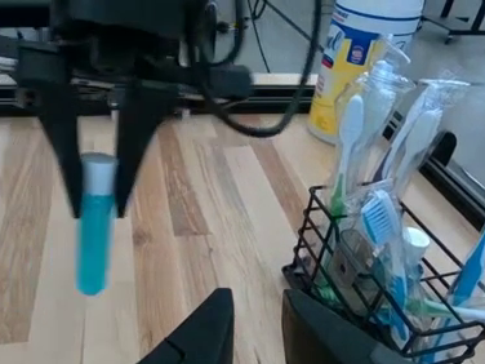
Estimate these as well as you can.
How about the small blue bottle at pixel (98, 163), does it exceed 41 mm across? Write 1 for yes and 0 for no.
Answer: 0
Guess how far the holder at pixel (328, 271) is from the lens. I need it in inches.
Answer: ~13.3 in
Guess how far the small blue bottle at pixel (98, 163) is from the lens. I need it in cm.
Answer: ~24.2 cm
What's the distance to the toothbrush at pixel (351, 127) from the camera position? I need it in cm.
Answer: ~27.3 cm
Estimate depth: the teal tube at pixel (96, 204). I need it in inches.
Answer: ~9.8 in
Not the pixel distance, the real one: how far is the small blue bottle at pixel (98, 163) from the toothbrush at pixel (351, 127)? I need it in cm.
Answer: ~16.2 cm
